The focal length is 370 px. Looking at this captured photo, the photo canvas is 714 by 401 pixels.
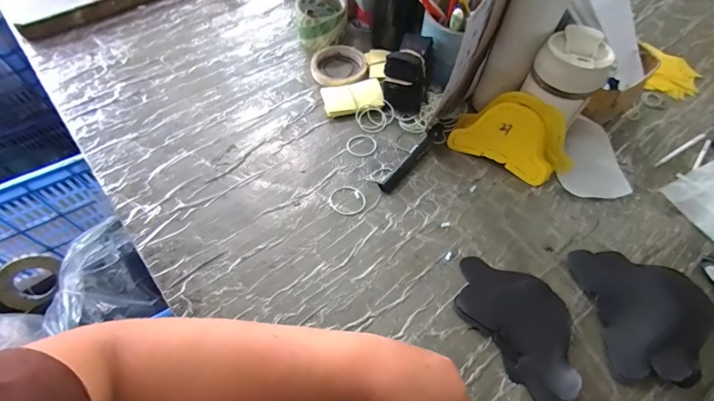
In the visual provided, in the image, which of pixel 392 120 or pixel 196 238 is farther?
pixel 392 120

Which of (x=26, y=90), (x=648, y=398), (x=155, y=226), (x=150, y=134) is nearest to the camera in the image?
(x=648, y=398)

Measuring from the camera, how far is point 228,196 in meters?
0.495

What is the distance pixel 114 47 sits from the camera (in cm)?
64.4

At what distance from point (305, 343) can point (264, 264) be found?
167 millimetres

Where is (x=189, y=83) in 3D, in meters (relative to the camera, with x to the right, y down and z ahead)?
(-0.274, -0.191, 0.604)

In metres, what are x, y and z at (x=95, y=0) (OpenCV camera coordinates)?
(-0.482, -0.368, 0.682)

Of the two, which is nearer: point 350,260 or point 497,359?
point 497,359

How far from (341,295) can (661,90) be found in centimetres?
61.5

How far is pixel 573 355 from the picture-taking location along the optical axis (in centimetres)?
39.6

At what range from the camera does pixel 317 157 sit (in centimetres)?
53.6

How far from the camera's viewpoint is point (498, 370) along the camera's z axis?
0.386 metres

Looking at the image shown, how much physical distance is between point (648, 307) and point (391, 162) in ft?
1.131

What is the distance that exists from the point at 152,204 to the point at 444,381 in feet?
1.341

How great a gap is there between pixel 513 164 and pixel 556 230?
104mm

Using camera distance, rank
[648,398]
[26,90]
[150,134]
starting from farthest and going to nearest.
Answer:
[26,90] > [150,134] > [648,398]

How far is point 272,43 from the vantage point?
0.670m

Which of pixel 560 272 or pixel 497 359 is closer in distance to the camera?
pixel 497 359

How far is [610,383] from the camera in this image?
38.0 cm

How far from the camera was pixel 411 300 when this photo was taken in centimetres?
42.5

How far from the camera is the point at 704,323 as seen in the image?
0.391 metres

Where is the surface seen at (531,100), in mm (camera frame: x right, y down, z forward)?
(224, -128, 475)

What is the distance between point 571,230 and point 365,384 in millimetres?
344
